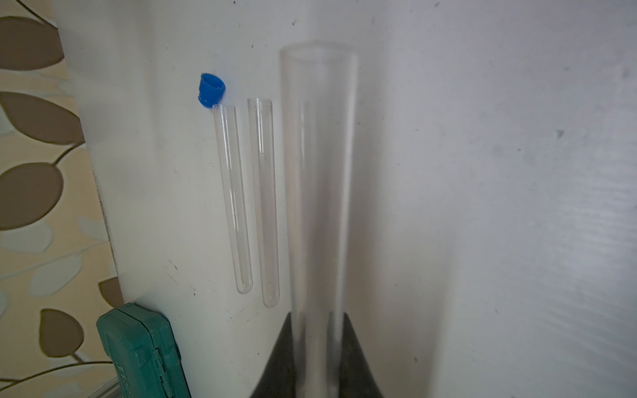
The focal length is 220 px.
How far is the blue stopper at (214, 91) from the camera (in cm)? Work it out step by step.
Real size ≈ 1.8 cm
Endpoints: (199, 89), (223, 93)
Size in the image = √((223 - 199)² + (93 - 89)²) = 24 px
Depth = focal length · real size / size in the image = 220 · 1.8 / 24 = 16.5 cm
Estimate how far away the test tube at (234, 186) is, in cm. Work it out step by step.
Real size ≈ 15.4 cm
Endpoints: (223, 105), (248, 291)
Size in the image = √((248 - 223)² + (291 - 105)²) = 188 px
Depth = focal length · real size / size in the image = 220 · 15.4 / 188 = 18.0 cm
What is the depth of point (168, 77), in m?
0.209
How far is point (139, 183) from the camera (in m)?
0.300
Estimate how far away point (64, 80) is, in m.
0.380
